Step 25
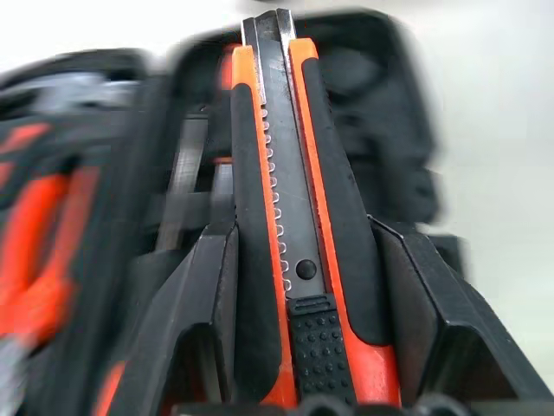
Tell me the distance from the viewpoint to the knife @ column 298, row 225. 9.0 cm
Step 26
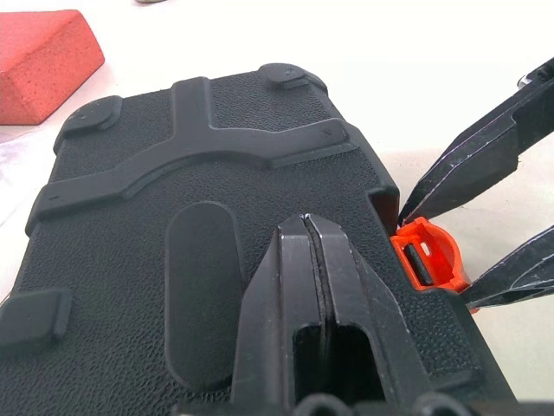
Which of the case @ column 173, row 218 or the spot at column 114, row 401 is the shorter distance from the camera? The spot at column 114, row 401
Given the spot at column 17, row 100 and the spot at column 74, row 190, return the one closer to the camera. The spot at column 74, row 190
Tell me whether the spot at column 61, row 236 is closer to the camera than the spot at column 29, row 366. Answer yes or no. No
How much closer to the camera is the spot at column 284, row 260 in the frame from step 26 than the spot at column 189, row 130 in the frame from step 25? 12.7 cm
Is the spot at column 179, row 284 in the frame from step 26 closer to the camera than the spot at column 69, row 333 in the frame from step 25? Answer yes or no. Yes
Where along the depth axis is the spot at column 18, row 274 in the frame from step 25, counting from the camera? 16.4 cm
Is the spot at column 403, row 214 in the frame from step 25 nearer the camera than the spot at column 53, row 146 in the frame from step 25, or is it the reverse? The spot at column 403, row 214 in the frame from step 25
